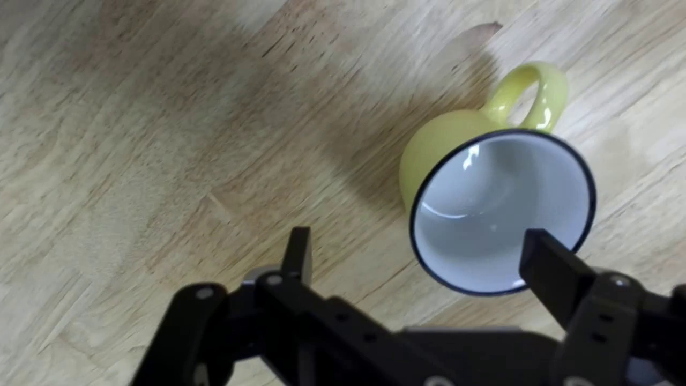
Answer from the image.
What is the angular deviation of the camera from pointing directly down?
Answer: 22 degrees
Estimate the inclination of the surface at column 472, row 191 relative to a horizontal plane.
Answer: 9 degrees
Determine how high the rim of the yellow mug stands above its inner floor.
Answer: 8.4 cm
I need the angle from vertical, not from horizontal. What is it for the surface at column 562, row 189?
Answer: 6 degrees
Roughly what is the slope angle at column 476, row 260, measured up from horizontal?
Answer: 90 degrees
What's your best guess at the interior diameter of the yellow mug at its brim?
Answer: 8.8 cm
